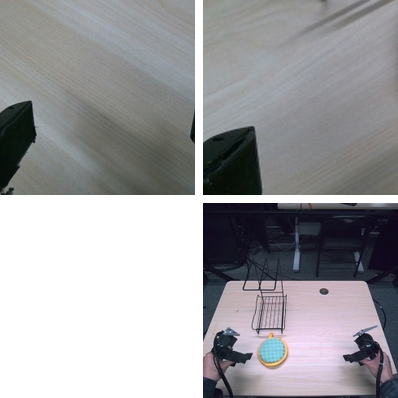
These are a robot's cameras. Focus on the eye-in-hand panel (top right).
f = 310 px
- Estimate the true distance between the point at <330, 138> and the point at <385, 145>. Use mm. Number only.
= 32
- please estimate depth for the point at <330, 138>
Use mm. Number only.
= 172
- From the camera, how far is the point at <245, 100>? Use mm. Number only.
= 188
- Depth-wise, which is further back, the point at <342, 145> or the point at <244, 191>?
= point at <342, 145>
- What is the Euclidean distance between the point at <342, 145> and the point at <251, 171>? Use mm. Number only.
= 86
